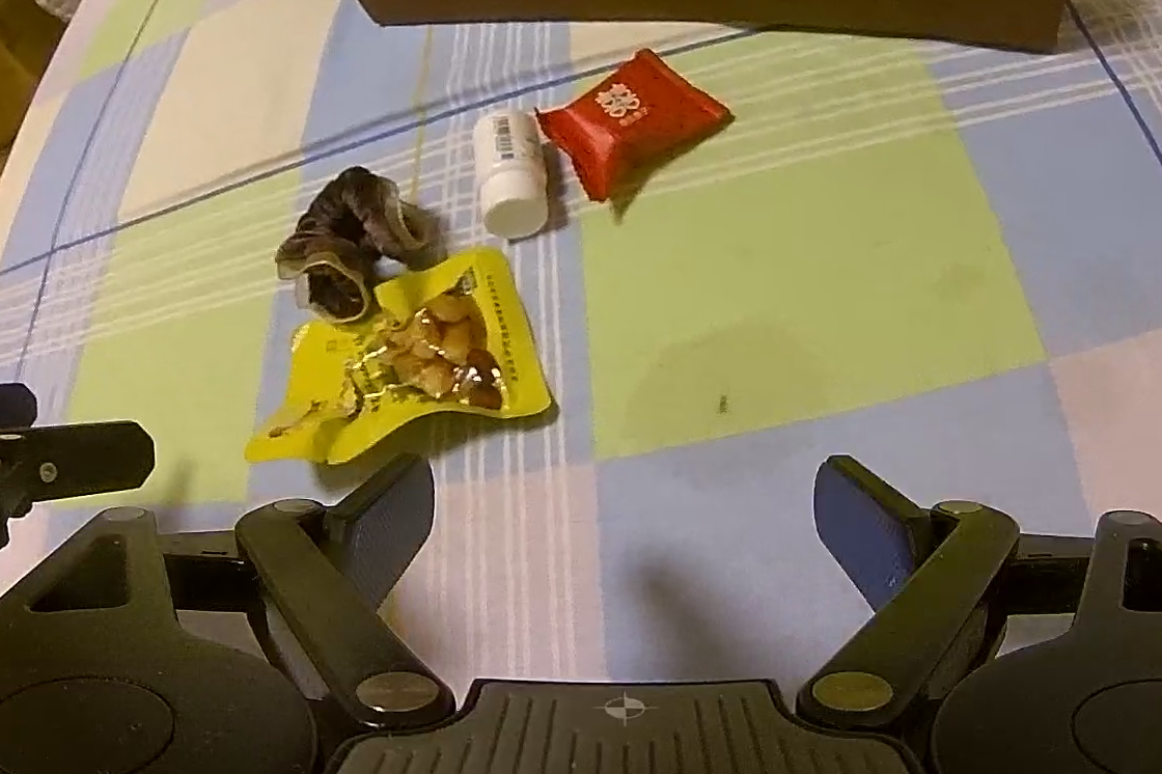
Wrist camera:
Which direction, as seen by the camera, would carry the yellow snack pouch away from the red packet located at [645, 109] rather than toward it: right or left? Left
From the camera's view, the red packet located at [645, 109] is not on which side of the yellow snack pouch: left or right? Left
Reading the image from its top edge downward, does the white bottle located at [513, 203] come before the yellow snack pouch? Yes
